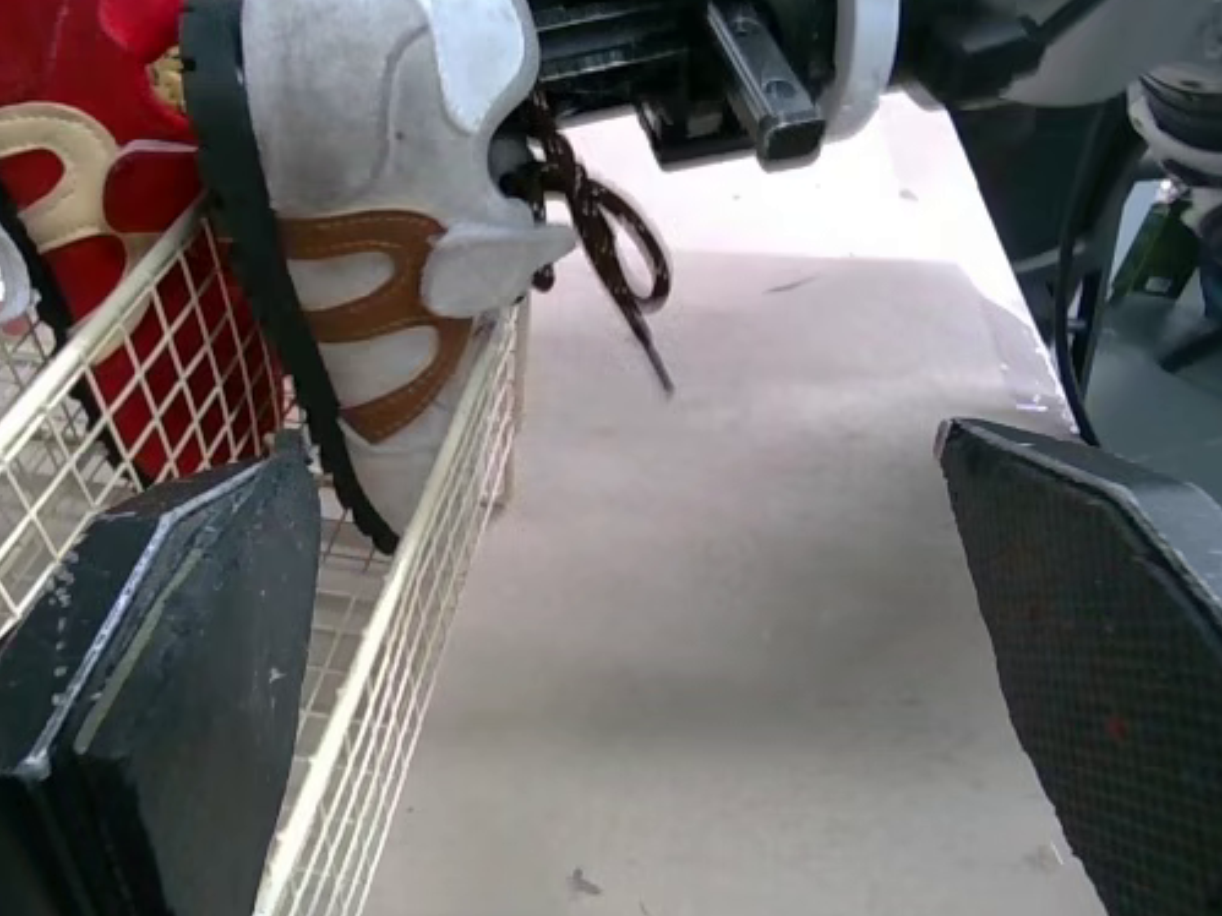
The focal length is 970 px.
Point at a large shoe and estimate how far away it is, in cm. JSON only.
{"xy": [388, 57], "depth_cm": 16.7}
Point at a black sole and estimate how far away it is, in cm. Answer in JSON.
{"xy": [209, 33], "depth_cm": 16.8}
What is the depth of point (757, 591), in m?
0.312
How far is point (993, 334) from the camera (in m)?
0.419
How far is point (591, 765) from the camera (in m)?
0.265
